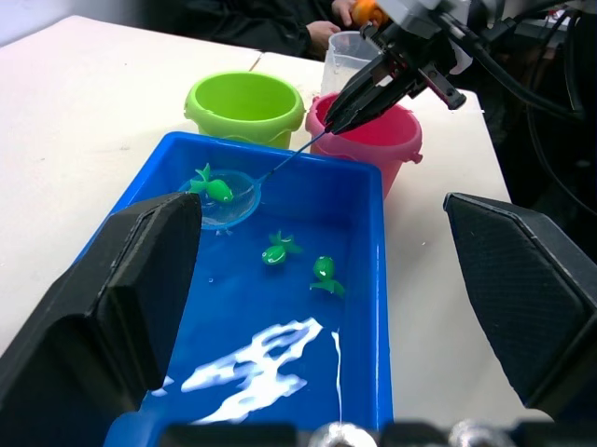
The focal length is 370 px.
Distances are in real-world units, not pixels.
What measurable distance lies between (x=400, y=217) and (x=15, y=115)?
0.485 metres

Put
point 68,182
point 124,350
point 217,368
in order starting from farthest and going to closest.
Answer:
point 68,182 > point 217,368 > point 124,350

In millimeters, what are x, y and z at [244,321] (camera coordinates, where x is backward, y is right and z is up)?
(-268, -38, -74)

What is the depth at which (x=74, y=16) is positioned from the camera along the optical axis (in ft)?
2.433

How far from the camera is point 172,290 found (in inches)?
2.95

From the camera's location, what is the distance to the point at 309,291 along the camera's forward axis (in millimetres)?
293

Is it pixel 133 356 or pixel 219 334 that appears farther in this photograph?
pixel 219 334

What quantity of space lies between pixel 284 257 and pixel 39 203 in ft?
0.799

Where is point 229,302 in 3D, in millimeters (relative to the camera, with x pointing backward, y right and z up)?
(-279, -50, -62)

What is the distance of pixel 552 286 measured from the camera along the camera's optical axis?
0.061 m

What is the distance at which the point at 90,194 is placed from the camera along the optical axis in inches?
14.27

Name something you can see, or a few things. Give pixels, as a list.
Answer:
- clear cup (347,57)

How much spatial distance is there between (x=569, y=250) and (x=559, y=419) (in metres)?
0.030

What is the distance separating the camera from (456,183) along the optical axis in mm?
448

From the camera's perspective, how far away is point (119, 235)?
67 mm

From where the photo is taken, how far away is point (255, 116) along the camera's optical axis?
41.3 cm

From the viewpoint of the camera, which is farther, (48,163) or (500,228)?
(48,163)

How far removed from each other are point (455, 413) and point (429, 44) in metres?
0.254
